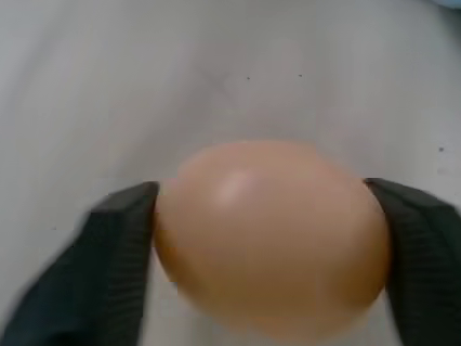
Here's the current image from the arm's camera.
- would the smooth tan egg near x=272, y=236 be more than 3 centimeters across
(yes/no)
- Yes.
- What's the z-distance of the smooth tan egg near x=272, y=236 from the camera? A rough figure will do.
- The camera is 8 centimeters from the smooth tan egg near x=272, y=236.
